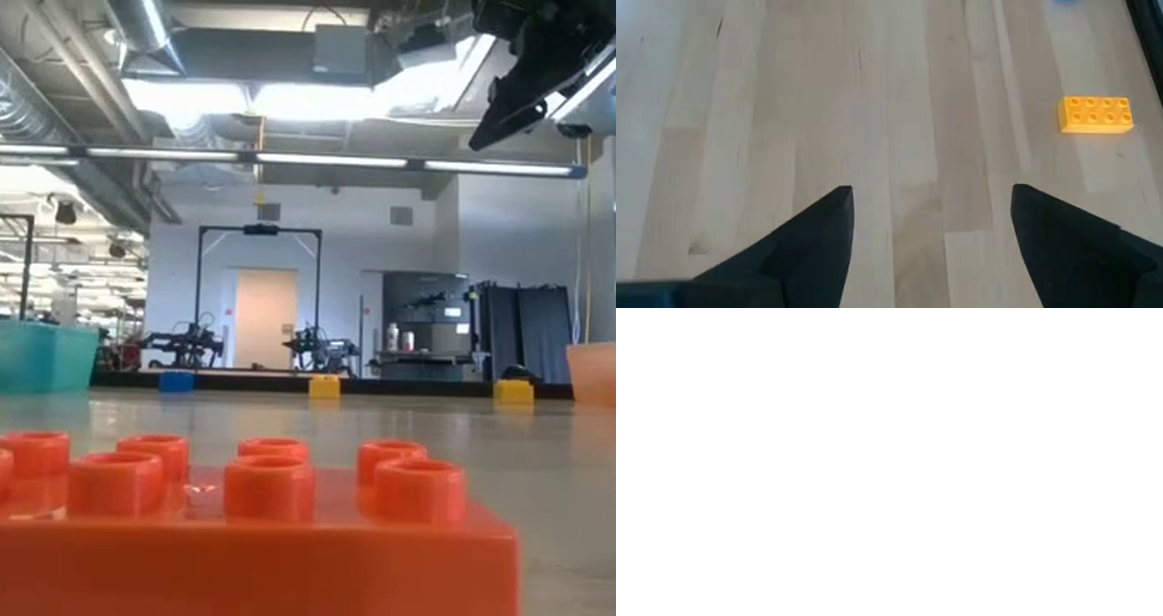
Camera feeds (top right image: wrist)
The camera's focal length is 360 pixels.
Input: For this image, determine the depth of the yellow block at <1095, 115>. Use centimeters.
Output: 34.2 centimeters
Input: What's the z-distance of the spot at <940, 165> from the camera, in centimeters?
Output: 35.5 centimeters
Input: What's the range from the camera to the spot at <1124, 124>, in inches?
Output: 13.4 inches
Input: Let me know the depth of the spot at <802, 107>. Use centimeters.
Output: 38.2 centimeters
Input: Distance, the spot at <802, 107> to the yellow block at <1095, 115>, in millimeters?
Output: 298 millimeters
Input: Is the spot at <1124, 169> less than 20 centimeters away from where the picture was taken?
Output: nope
